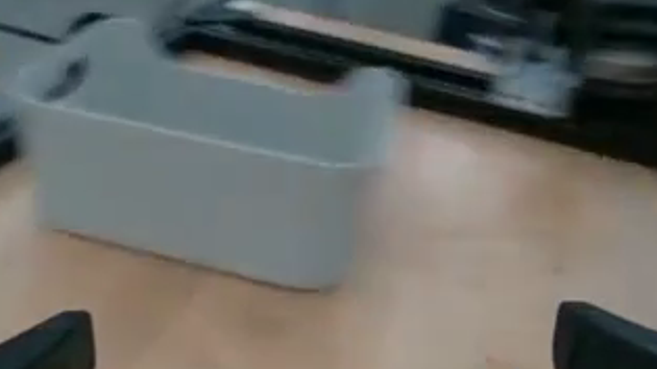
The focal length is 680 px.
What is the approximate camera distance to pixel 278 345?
1.042 feet

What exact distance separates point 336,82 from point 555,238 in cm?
24.8

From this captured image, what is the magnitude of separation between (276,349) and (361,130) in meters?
0.16

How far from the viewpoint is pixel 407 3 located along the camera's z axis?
373.1 cm

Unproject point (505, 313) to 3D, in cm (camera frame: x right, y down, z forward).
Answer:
(9.3, 6.9, 36.8)

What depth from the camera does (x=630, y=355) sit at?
0.299ft

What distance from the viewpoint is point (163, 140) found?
317 millimetres

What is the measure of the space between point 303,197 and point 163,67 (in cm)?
17.8

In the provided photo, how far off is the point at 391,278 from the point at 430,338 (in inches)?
1.87

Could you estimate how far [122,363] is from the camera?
0.950 feet

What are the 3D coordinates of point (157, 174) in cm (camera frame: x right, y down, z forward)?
(-8.5, -0.5, 32.9)

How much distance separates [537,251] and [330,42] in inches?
12.00

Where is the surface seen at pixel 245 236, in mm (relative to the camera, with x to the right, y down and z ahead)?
(-43, 27, 340)

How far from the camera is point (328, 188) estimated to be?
1.041 ft

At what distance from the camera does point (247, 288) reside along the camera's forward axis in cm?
34.9

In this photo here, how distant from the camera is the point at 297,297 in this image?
35.1cm

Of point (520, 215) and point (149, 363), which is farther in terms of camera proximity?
point (520, 215)

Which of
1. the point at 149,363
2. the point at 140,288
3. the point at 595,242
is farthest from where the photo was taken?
the point at 595,242

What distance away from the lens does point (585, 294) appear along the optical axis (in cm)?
39.3

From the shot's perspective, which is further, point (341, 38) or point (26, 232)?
point (341, 38)

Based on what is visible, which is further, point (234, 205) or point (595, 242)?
point (595, 242)

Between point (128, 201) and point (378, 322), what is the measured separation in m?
0.14

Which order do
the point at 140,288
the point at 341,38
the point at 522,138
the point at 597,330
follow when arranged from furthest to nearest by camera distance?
the point at 341,38 > the point at 522,138 > the point at 140,288 > the point at 597,330
